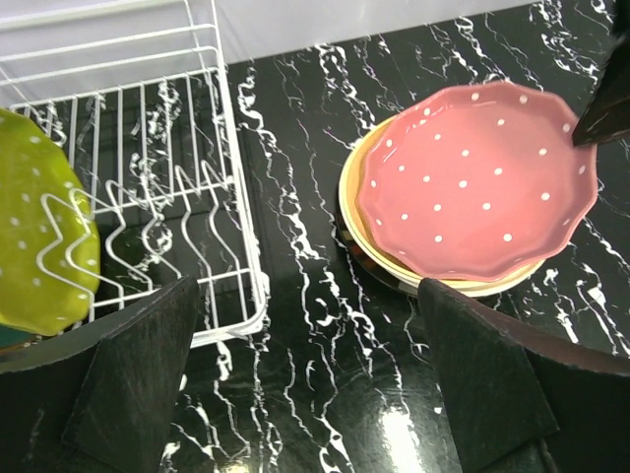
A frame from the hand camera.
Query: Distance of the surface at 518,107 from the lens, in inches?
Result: about 13.5 inches
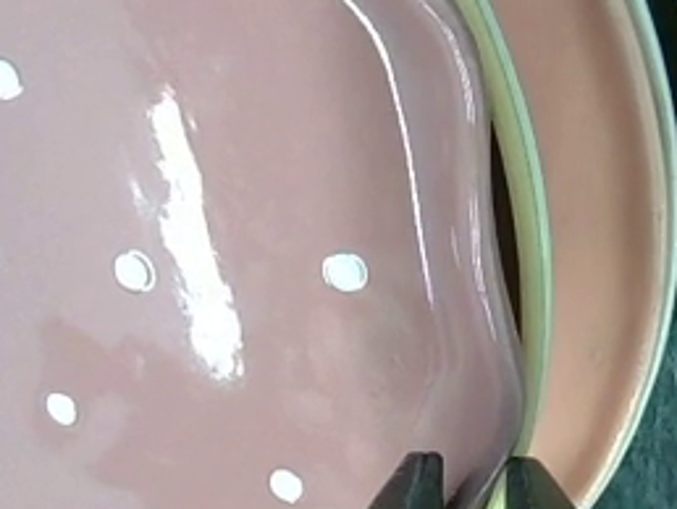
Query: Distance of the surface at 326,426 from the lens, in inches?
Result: about 6.9 inches
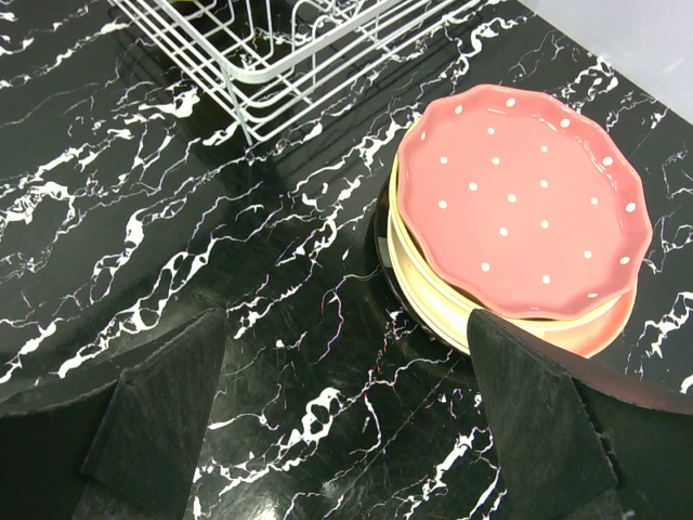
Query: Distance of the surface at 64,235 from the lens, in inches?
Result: about 13.8 inches
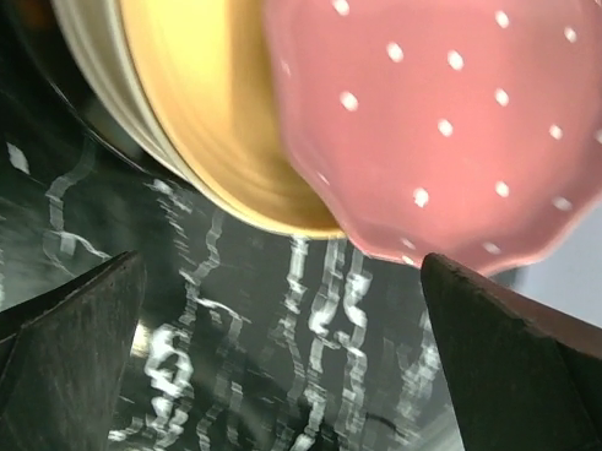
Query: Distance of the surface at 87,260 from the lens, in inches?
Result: about 8.6 inches
